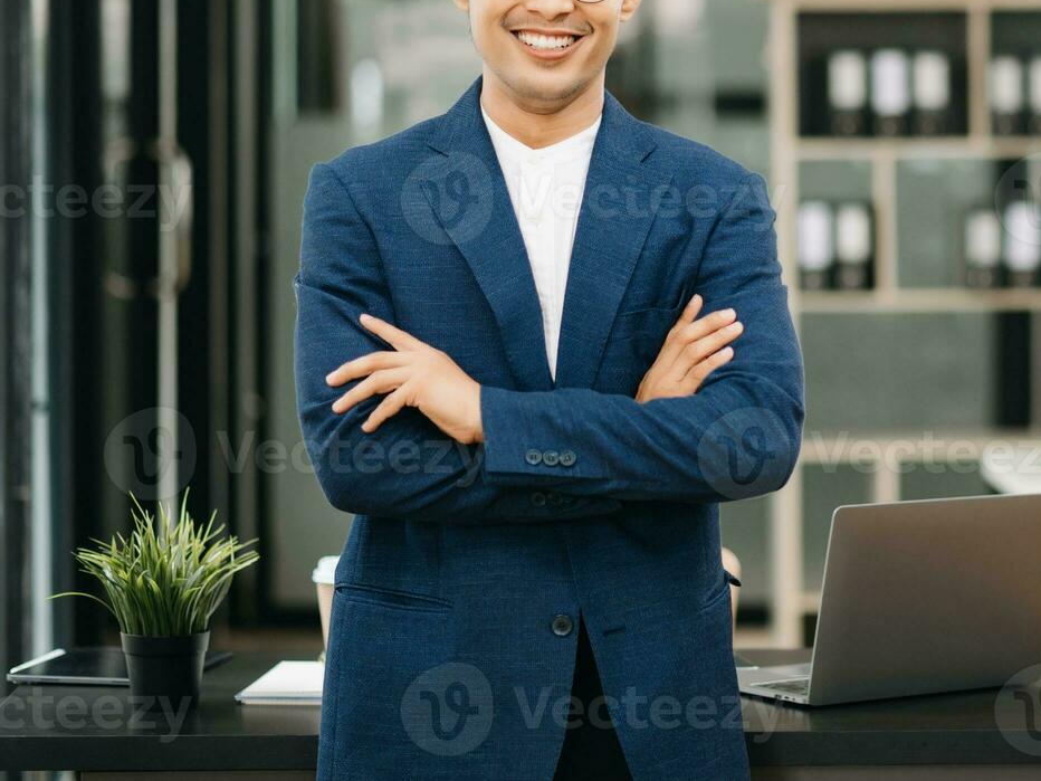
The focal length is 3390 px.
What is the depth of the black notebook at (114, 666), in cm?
464.5
